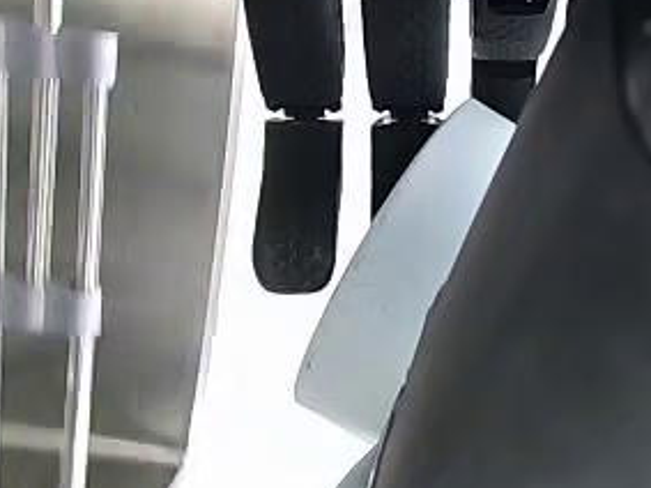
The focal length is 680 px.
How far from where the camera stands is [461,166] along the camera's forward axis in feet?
0.395

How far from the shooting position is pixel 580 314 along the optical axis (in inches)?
1.98

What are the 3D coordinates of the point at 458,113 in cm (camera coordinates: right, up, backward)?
(2.5, 2.4, -12.5)

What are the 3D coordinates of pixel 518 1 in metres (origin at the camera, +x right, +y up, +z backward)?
(0.036, 0.046, -0.123)

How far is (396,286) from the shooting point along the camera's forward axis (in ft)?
0.395

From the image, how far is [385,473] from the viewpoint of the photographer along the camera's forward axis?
0.074 m

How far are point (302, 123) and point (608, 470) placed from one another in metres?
0.111

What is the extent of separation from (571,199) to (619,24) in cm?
1.3

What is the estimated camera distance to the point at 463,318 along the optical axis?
0.058m

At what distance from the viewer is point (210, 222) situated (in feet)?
1.272

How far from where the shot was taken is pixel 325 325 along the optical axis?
12.7 cm

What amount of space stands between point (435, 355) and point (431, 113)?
96 mm

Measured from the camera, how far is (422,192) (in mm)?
120

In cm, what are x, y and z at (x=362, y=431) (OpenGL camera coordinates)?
(0.8, -3.5, -13.3)

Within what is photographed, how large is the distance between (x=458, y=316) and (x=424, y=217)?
61 mm

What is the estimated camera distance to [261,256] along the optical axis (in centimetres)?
16.2
